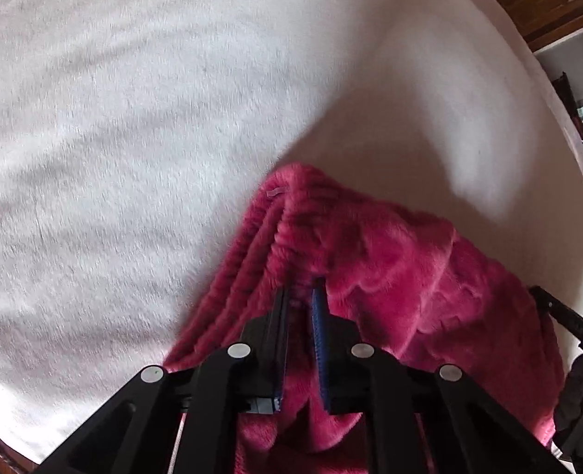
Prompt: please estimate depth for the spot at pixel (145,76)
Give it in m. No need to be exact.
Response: 0.16

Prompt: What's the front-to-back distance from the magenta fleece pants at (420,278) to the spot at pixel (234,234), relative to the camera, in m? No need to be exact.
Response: 0.02

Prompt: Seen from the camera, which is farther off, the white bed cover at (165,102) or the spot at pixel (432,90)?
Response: spot at pixel (432,90)

